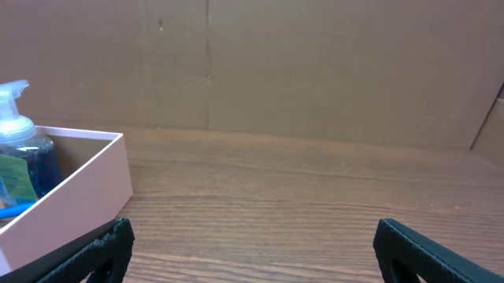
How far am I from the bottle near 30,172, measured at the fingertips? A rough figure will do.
Looks like 34 cm.
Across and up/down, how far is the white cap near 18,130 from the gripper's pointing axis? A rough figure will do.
Move the gripper 27 cm left and 4 cm down.
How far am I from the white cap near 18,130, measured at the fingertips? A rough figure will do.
Looks like 34 cm.
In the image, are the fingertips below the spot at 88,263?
No.
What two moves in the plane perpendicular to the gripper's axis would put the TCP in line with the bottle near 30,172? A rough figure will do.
The sideways and vertical offset from the gripper's axis to the bottle near 30,172 is 27 cm left and 9 cm down.
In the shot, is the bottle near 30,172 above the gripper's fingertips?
Yes.
